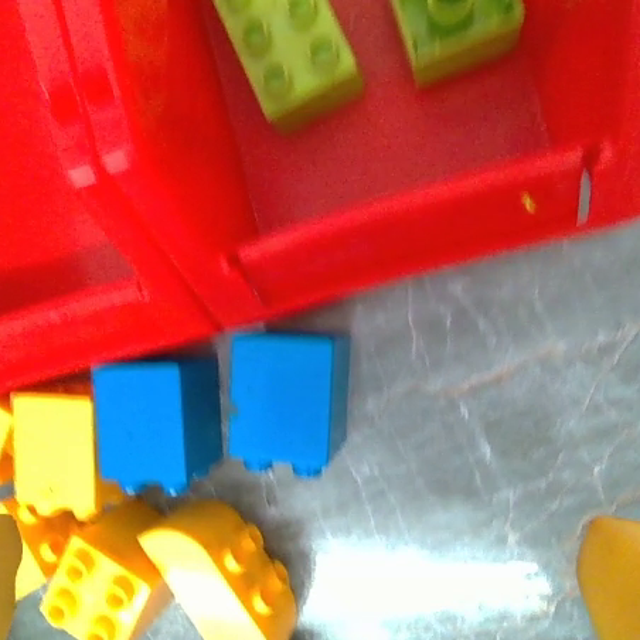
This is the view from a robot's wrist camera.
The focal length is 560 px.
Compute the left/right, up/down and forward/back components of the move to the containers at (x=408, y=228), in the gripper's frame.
Right by 2.7 centimetres; up by 3.5 centimetres; forward by 7.2 centimetres
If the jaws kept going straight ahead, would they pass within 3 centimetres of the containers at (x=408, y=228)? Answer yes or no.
No
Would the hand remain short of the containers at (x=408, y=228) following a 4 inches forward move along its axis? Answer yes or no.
No
